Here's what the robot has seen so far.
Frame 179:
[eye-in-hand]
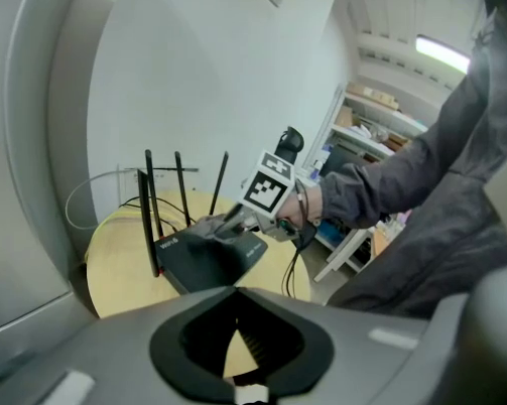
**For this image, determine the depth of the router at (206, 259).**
11.1 in

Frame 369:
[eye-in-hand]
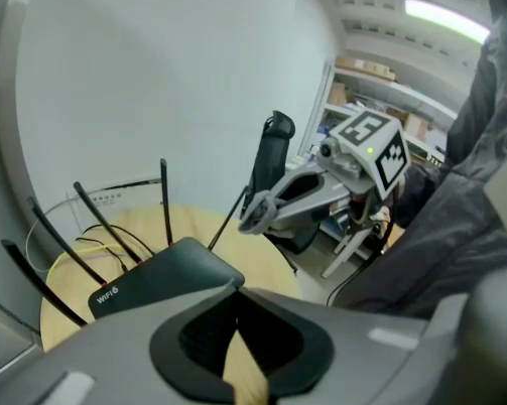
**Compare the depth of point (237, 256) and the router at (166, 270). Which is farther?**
point (237, 256)

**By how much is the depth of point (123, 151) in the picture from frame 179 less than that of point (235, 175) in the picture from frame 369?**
15.1 in

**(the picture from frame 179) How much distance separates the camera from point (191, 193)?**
22.9 in

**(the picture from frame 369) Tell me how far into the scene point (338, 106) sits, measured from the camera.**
53.2 in

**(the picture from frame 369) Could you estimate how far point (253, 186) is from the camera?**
37.4 in

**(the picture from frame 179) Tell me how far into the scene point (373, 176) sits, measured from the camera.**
8.6 in

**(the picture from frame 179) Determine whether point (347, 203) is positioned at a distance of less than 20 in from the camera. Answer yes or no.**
yes

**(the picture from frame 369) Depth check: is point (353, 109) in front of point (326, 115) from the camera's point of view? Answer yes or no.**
yes

